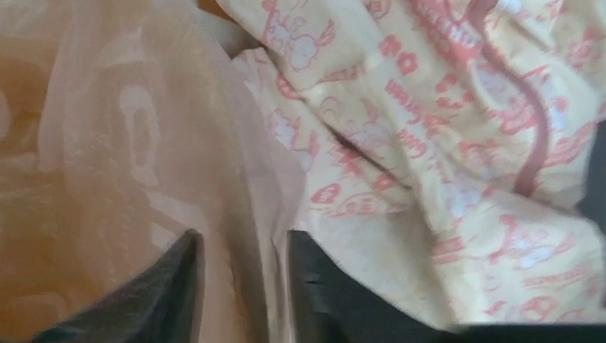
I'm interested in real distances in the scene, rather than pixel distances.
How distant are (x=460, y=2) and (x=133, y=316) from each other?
32.1 cm

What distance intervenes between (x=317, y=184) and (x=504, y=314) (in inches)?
7.10

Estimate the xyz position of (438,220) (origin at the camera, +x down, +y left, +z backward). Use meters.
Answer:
(0.034, -0.094, -0.358)

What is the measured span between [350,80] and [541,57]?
14.6 cm

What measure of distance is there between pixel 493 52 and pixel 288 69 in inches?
5.97

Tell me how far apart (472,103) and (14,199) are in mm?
303

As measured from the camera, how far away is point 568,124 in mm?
387

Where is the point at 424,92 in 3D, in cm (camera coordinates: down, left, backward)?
(-5.8, -8.8, -36.8)

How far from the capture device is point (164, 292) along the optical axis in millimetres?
92

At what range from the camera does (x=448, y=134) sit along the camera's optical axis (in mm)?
402

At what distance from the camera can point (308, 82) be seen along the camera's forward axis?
0.36 metres

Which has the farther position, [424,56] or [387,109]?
[424,56]

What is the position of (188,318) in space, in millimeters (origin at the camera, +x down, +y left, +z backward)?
(32, 25, -106)

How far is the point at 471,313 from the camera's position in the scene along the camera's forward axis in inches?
15.17

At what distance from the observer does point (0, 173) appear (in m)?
0.26

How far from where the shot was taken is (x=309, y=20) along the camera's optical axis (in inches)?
13.06

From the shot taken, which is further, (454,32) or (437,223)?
(437,223)

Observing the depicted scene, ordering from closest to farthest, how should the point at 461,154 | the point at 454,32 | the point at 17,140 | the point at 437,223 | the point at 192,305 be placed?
the point at 192,305 < the point at 17,140 < the point at 454,32 < the point at 437,223 < the point at 461,154

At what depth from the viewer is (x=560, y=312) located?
1.409 ft

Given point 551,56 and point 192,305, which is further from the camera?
point 551,56

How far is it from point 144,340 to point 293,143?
0.30 m

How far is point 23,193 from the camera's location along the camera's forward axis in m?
0.26

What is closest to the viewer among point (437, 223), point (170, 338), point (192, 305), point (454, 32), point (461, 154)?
point (170, 338)
